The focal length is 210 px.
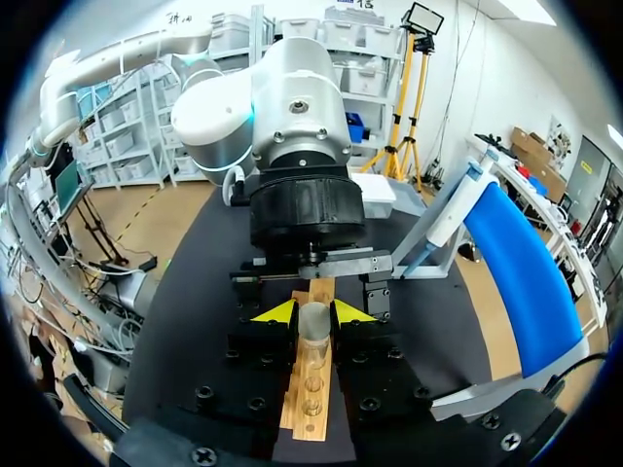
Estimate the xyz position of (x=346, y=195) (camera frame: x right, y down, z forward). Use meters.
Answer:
(0.015, -0.016, 0.102)

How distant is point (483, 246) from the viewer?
0.177 m

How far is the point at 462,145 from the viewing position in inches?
79.21

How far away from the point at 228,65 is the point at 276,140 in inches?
89.29

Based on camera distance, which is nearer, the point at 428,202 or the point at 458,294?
the point at 458,294

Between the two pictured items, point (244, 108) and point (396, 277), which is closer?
point (244, 108)

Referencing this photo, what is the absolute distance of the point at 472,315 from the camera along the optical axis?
0.311 meters

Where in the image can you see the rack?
(311, 394)

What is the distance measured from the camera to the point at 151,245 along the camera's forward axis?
1.375 m

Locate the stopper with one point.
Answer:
(312, 322)

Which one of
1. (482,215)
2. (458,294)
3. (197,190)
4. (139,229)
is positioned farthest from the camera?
(197,190)

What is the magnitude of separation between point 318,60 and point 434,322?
455mm

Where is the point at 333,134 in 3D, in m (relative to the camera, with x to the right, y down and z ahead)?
(0.015, -0.077, 0.158)

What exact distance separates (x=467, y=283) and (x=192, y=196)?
2.711 m

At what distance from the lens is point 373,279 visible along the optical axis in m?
0.154

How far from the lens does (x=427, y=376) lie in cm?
23.8

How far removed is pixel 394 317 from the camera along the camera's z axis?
33.0cm

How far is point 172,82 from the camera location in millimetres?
1506

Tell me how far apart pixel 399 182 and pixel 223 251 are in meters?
0.545
